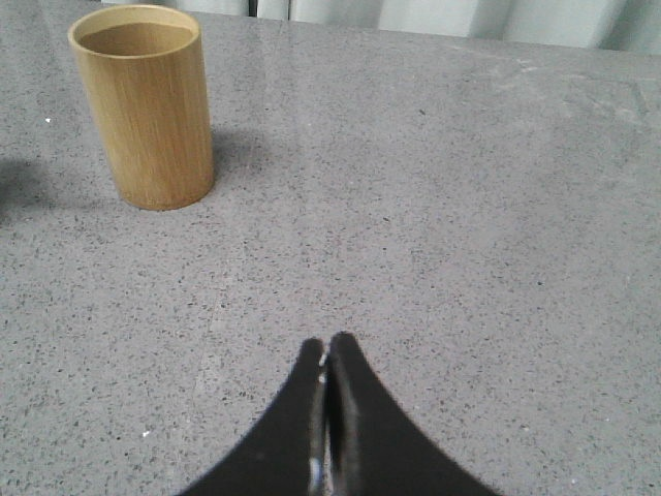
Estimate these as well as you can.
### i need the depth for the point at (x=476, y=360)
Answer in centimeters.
33.1 centimeters

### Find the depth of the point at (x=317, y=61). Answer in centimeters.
59.5 centimeters

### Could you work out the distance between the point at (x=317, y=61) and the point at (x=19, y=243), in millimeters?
372 millimeters

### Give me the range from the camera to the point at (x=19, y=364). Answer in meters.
0.305 meters

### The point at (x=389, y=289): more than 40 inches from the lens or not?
no

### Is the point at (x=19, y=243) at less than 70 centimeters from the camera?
yes

